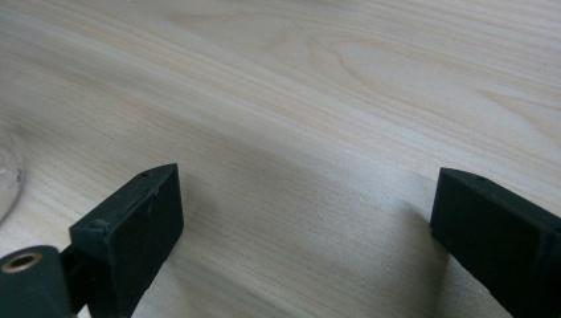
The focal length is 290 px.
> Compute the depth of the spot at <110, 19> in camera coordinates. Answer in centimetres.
~15.3 cm
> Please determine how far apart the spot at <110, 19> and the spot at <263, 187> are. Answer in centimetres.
~12.9 cm
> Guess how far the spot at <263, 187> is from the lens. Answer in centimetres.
~10.8 cm
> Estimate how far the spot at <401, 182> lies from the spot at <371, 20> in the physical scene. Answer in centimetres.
~9.3 cm
